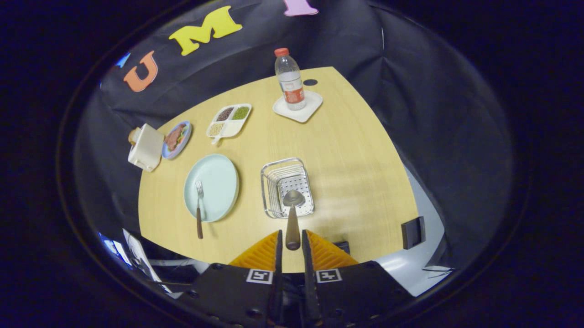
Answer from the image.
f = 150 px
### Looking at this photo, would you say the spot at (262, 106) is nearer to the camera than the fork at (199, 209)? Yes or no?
no

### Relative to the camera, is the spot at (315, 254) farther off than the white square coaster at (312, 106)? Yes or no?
no

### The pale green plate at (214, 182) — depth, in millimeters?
approximately 366 mm

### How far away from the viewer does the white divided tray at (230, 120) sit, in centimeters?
approximately 45.1 cm

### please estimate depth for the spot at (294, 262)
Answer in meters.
approximately 0.248 m

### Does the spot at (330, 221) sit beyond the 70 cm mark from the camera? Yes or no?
no

